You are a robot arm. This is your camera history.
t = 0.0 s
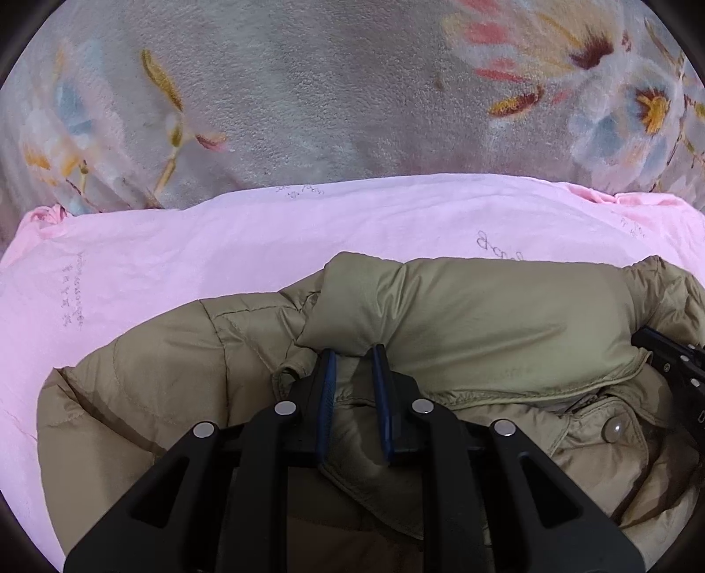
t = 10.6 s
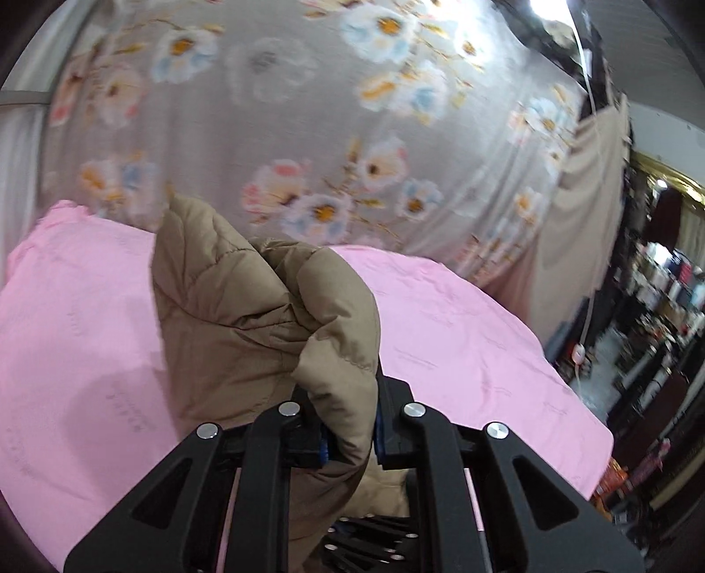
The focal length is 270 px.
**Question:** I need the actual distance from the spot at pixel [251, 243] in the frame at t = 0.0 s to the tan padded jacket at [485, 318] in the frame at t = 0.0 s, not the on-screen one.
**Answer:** A string stretched from the spot at pixel [251, 243] in the frame at t = 0.0 s to the tan padded jacket at [485, 318] in the frame at t = 0.0 s would measure 145 millimeters.

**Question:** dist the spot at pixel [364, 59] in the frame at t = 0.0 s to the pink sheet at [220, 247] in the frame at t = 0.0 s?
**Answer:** The vector from the spot at pixel [364, 59] in the frame at t = 0.0 s to the pink sheet at [220, 247] in the frame at t = 0.0 s has a length of 164 millimeters.

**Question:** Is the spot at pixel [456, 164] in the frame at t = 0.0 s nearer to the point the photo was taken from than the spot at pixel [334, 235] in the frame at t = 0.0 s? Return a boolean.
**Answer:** False

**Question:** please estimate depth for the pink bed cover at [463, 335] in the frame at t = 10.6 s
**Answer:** The depth of the pink bed cover at [463, 335] in the frame at t = 10.6 s is 719 millimeters.

